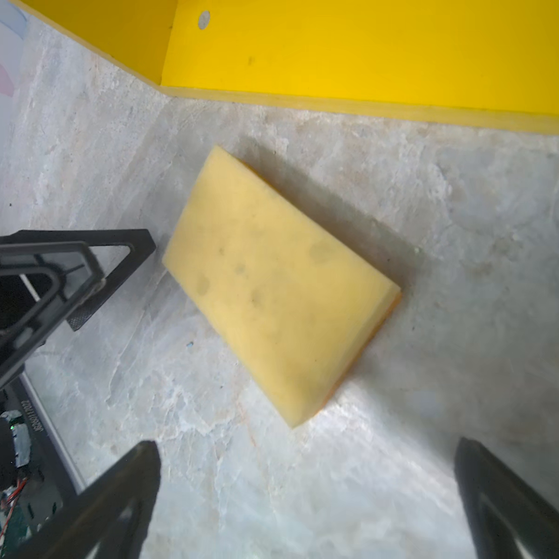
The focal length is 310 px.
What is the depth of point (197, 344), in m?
0.191
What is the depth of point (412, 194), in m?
0.127
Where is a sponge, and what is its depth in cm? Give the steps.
Pixel: (276, 285)
Endpoints: (221, 336), (313, 221)
Span in the image = √((313 - 221)² + (336 - 221)²) = 147 px
Real span ≈ 6.9 cm
Depth = focal length × real span / span in the image = 310 × 6.9 / 147 = 14.6 cm
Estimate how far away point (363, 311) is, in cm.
11.4
